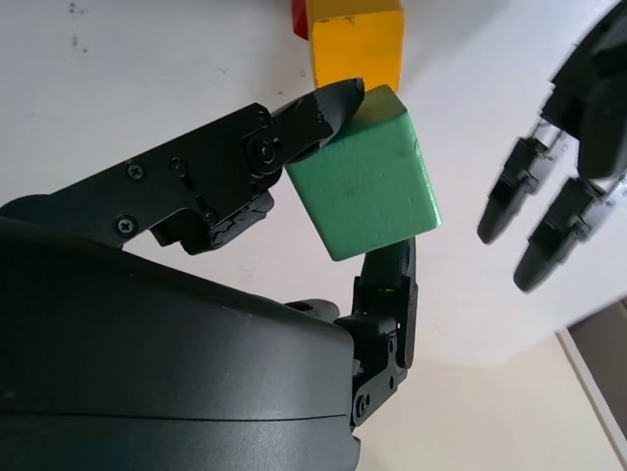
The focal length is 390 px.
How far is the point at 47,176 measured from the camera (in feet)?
1.224

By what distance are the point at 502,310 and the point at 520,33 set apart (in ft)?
1.550

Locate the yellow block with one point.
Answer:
(355, 38)

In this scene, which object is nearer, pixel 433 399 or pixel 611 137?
pixel 611 137

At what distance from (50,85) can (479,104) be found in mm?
357

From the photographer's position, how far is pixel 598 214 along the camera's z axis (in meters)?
0.236

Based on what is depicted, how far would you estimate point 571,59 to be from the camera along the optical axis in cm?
24.1

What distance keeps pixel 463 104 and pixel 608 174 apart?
177 mm

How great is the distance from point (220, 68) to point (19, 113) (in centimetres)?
17.8

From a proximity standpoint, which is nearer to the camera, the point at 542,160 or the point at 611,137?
the point at 611,137

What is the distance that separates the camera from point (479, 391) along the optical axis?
0.871 metres

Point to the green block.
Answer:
(369, 186)

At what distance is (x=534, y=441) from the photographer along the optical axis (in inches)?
33.84

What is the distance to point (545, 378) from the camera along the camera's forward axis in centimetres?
88.6

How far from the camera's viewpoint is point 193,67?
297 mm

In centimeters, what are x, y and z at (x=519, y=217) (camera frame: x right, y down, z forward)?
(23.9, -2.3, 46.2)

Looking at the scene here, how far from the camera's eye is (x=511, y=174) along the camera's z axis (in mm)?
288

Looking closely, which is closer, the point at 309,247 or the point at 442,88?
the point at 442,88

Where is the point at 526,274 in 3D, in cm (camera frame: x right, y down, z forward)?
(14.8, 2.7, 27.7)
